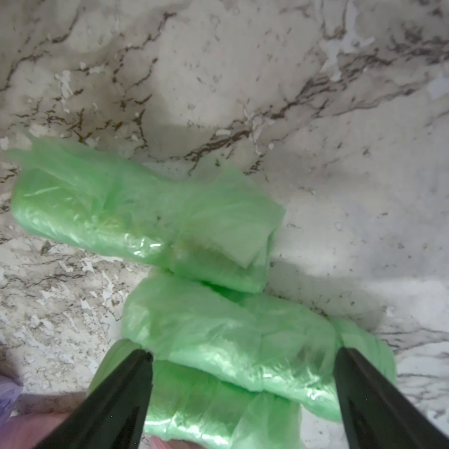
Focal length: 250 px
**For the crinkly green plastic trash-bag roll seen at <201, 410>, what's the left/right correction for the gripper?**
left: 1.7 cm

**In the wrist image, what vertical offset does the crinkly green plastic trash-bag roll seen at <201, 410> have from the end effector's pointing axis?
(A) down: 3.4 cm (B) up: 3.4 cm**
A

